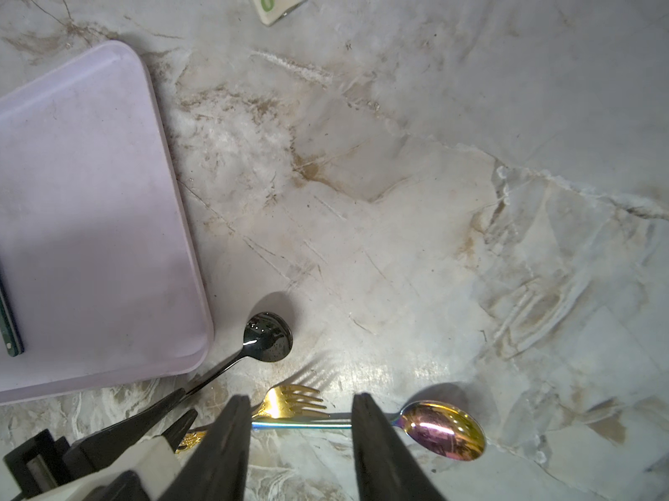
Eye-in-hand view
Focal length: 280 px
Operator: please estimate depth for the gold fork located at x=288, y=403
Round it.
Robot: 9 inches
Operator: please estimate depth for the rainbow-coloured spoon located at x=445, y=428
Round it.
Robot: 8 inches
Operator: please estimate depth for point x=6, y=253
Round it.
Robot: 10 inches
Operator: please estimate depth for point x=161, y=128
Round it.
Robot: 9 inches
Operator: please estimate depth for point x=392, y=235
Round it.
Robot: 9 inches
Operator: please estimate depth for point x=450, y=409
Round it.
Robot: 8 inches
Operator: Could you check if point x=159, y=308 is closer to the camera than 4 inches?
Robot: No
